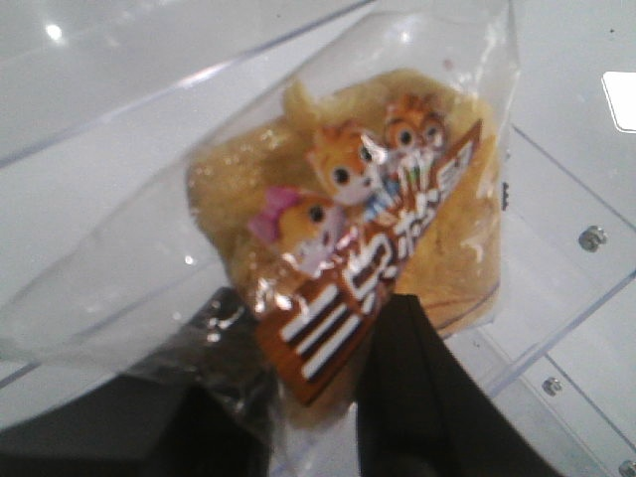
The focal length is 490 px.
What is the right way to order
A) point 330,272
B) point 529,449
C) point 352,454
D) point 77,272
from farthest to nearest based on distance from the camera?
1. point 77,272
2. point 352,454
3. point 330,272
4. point 529,449

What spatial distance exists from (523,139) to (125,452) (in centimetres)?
34.0

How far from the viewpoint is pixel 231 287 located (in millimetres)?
100

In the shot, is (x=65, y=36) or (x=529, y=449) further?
(x=65, y=36)

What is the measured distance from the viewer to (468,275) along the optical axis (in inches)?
5.74

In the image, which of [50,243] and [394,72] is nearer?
[394,72]

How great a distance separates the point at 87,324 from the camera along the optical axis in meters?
0.255

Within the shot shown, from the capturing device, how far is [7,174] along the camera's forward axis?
0.311 metres

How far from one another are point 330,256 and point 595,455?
0.224 m

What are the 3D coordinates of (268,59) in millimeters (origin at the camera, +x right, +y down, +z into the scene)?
(-38, -121, 375)

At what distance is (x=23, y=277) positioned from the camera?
0.904 ft

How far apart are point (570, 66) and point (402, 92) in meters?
0.330

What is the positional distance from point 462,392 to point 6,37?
1.413 ft

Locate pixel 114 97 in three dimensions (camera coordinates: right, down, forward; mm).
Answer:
(-145, -84, 348)

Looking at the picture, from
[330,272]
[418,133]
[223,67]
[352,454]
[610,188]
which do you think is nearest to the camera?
[330,272]

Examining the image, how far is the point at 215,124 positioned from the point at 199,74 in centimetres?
5.1

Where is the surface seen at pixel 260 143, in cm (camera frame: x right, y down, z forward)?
(-1.3, -1.7, 11.2)

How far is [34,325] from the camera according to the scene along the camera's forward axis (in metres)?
0.257

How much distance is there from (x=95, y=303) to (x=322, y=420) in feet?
0.660

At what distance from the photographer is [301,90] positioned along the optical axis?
13.4 cm

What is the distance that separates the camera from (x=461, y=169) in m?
0.132

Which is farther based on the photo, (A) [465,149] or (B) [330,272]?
(A) [465,149]

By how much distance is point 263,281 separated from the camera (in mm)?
89
